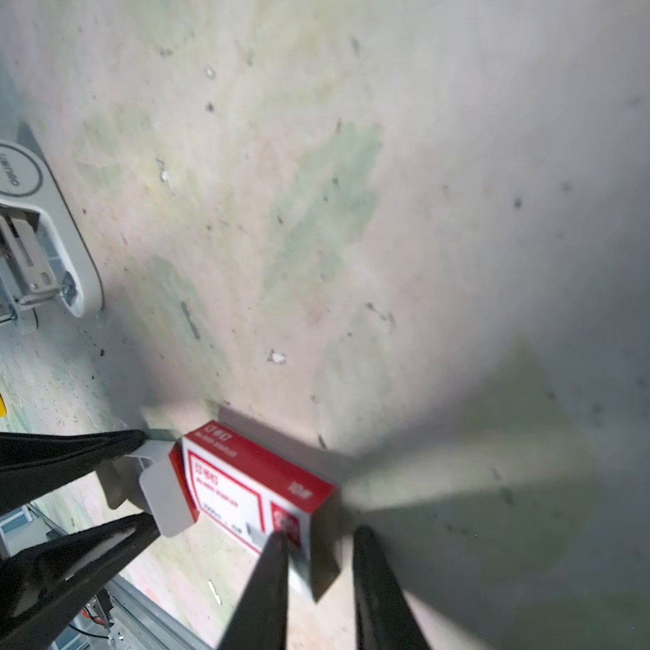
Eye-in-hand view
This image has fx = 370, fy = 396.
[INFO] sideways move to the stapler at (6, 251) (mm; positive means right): -118
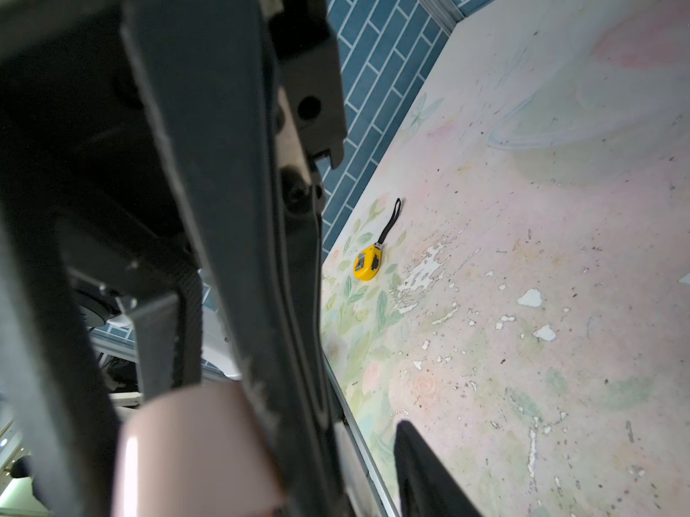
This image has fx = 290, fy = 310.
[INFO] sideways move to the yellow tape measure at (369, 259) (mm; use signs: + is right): 94
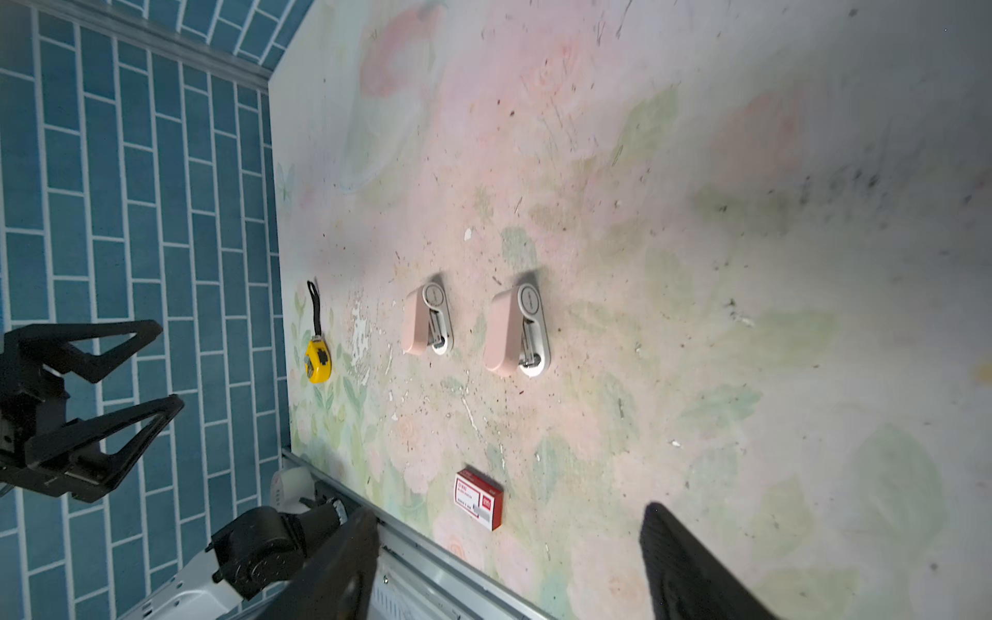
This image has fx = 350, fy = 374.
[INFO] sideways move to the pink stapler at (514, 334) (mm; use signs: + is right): 10
